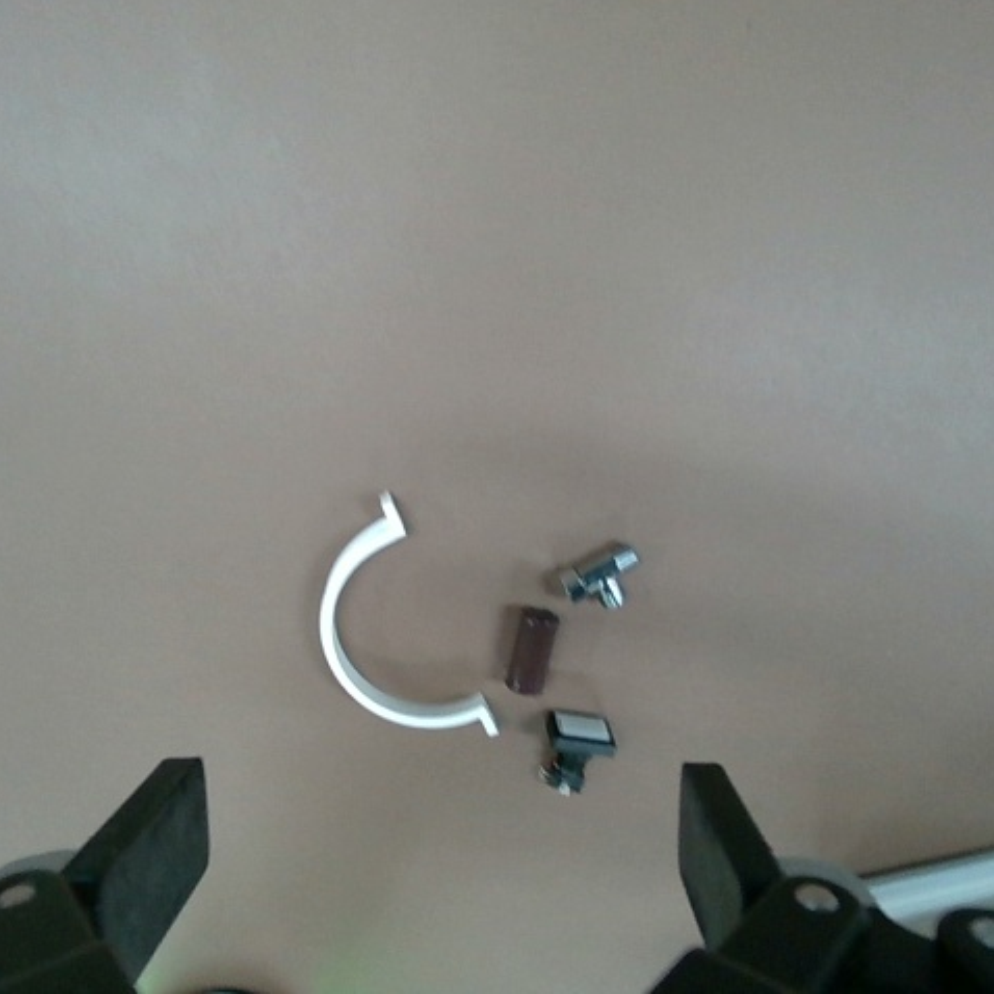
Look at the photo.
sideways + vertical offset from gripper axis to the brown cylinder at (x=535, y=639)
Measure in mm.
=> Right by 41 mm, down by 76 mm.
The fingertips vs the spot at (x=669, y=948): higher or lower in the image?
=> Higher.
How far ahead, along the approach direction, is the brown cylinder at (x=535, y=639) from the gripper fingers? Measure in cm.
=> 42.8 cm.
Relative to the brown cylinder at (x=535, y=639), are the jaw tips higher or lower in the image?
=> Lower.
